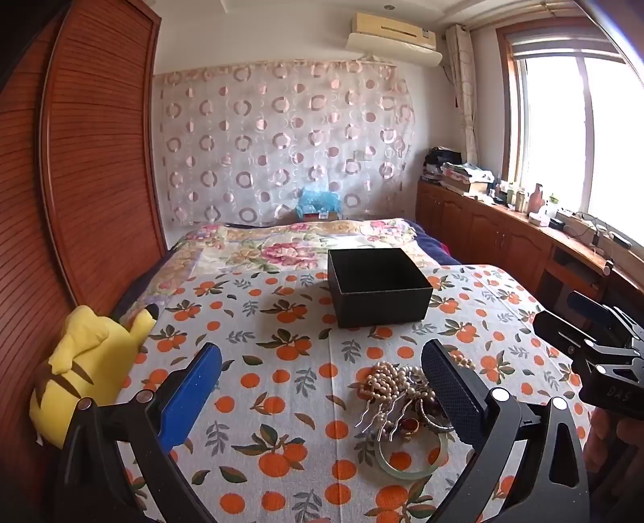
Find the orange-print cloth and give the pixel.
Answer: x=282, y=354
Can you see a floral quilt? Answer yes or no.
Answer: Yes.
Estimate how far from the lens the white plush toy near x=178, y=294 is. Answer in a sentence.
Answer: This image doesn't seem to have a white plush toy in it.
